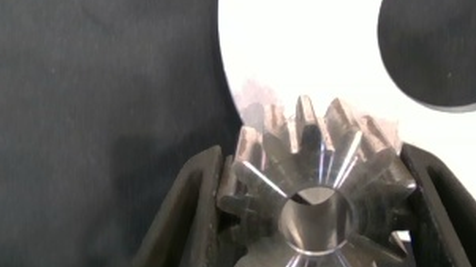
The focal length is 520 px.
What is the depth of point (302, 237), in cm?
11.0
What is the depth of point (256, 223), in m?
0.10
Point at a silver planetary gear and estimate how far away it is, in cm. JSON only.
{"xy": [317, 225], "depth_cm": 11.2}
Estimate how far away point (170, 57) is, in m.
0.15
